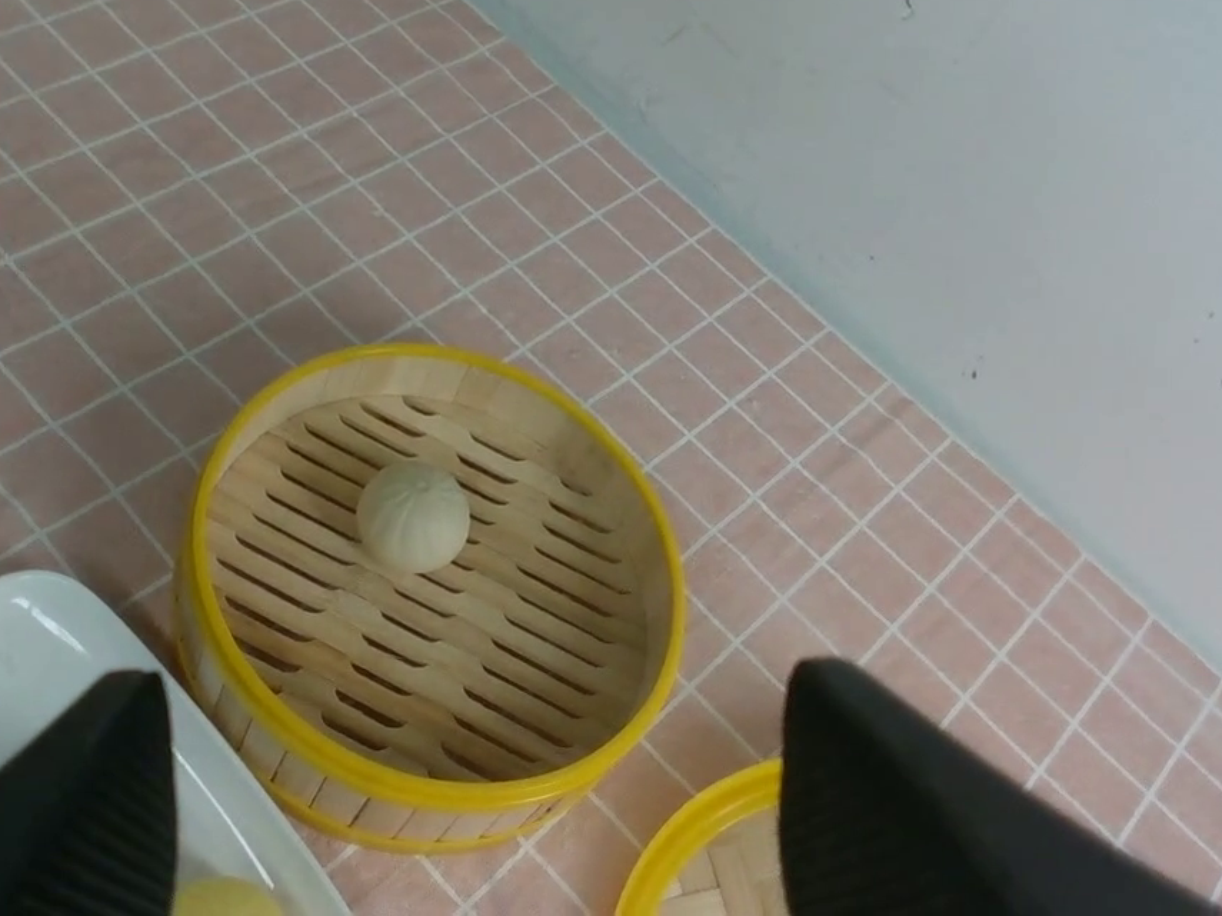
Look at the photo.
Question: Would you say the basket at column 428, row 699 is wider than 13 cm?
Answer: yes

